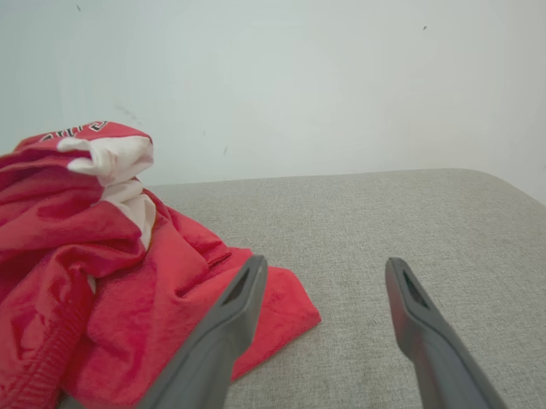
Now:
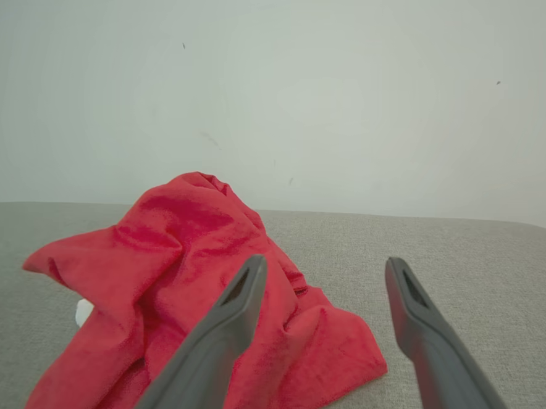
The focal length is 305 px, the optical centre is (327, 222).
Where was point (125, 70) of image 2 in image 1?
[14, 42]
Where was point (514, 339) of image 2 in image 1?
[446, 272]
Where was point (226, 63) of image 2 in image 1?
[130, 23]
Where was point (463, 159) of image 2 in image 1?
[399, 111]
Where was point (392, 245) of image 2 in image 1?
[329, 201]
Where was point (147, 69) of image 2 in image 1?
[39, 38]
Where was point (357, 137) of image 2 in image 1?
[289, 97]
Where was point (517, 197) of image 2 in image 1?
[453, 145]
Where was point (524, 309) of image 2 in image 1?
[456, 244]
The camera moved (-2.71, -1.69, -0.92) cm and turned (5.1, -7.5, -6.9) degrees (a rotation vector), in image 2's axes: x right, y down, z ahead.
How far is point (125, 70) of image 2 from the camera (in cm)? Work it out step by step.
Same point in image 1: (14, 42)
Lens distortion: too large to triangulate
Depth ≈ 54.1 cm
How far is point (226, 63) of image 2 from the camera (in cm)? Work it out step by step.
Same point in image 1: (130, 23)
Lens distortion: too large to triangulate
Depth ≈ 52.9 cm
